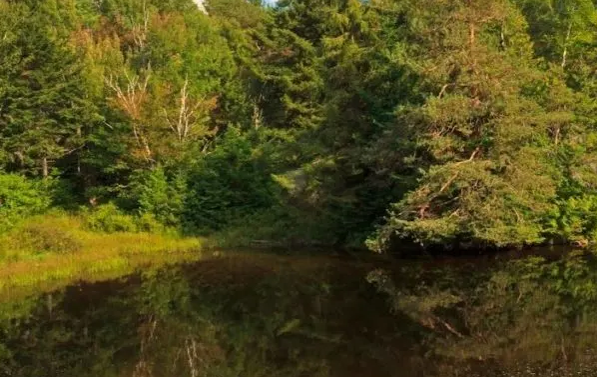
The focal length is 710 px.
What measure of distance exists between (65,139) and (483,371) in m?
36.4

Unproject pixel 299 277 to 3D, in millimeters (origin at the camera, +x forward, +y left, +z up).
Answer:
(28407, -97, -3477)

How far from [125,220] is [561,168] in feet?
71.4

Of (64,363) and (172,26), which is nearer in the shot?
(64,363)

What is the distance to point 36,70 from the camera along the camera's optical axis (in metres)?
43.7

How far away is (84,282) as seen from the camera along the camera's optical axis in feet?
98.0

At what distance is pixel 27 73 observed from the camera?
43.4m

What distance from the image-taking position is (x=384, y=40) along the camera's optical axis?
110 ft

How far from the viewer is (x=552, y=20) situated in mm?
43129

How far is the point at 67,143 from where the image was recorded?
152 feet

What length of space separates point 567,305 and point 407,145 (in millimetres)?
10089

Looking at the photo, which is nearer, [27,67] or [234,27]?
[27,67]

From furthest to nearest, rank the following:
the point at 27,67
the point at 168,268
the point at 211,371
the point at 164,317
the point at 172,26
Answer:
1. the point at 172,26
2. the point at 27,67
3. the point at 168,268
4. the point at 164,317
5. the point at 211,371

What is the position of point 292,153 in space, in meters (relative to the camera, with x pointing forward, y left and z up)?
(36.19, 0.29, 1.77)

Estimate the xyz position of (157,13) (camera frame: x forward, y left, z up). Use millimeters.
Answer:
(75032, 14446, 18070)

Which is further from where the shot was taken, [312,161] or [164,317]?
[312,161]

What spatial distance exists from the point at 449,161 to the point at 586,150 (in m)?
7.78

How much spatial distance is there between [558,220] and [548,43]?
14.0 m

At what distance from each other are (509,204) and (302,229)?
11896 mm

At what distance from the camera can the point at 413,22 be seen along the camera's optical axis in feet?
96.0

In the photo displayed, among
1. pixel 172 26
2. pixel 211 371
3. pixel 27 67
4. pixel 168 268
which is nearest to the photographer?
pixel 211 371

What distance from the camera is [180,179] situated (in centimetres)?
3788

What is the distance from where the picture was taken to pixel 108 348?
807 inches
